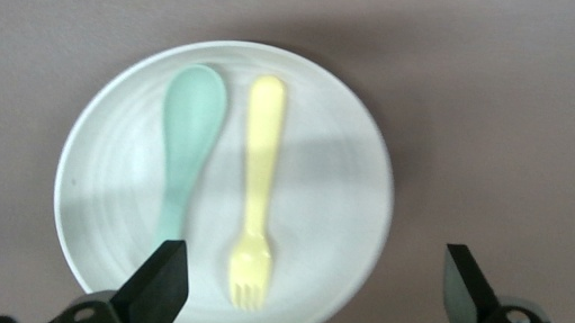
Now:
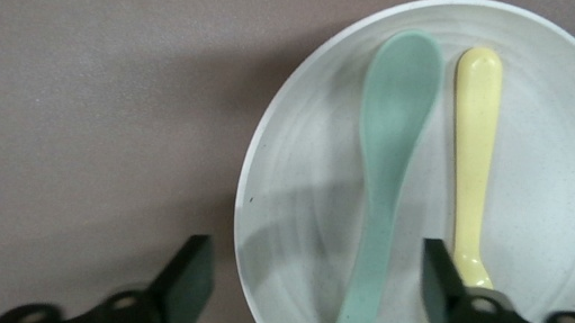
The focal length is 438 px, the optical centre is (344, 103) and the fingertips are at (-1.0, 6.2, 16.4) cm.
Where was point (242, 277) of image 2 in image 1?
[57, 235]
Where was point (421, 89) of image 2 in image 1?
[211, 107]
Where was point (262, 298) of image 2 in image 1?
[78, 251]
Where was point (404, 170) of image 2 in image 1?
[197, 167]
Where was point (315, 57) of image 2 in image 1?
[118, 81]
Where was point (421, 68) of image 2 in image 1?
[207, 94]
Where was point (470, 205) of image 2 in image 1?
[257, 194]
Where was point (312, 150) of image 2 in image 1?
[131, 145]
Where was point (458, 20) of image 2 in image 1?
[243, 55]
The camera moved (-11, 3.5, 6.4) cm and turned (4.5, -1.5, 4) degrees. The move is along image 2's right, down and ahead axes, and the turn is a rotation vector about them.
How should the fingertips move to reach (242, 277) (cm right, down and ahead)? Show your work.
Match in image 1: (57, 235)
Lens distortion: small
With the camera's turn undone = (57, 235) rotated by (-4.5, 1.5, -4) degrees = (76, 291)
Shift in x = 76 - 242 = -166 px
Pixels from centre = 76 - 344 = -268 px
Depth = (focal length * move right - pixels from centre * move ahead) / shift = (438 * (-11) - (-268) * 6.4) / (-166) = (-4818 - (-1715.2)) / (-166) = -3102.8 / (-166) = 18.7 cm
Right of the camera = (x - centre x) * depth / focal length = (242 - 344) * 18.7 / 438 = -4.4 cm
Down from the camera = (y - centre y) * depth / focal length = (277 - 103) * 18.7 / 438 = 7.4 cm
Offset = (right, down, depth) - fingertips = (-4.4, 7.4, 18.7) - (-1.0, 6.2, 16.4) = (-3.4, 1.2, 2.3) cm
Is that point where the fingertips would close? no
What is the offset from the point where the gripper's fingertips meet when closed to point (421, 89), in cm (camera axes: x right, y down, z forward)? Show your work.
Match in image 1: (211, 107)
Lens distortion: small
With the camera's turn undone = (211, 107) rotated by (-4.5, 1.5, -4) degrees = (225, 150)
Shift in x = 225 - 421 = -196 px
Pixels from centre = 225 - 344 = -119 px
Depth = (focal length * move right - pixels from centre * move ahead) / shift = (438 * (-11) - (-119) * 6.4) / (-196) = (-4818 - (-761.6)) / (-196) = -4056.4 / (-196) = 20.7 cm
Right of the camera = (x - centre x) * depth / focal length = (421 - 344) * 20.7 / 438 = 3.6 cm
Down from the camera = (y - centre y) * depth / focal length = (89 - 103) * 20.7 / 438 = -0.7 cm
Offset = (right, down, depth) - fingertips = (3.6, -0.7, 20.7) - (-1.0, 6.2, 16.4) = (4.6, -6.9, 4.3) cm
Is that point where the fingertips would close? no
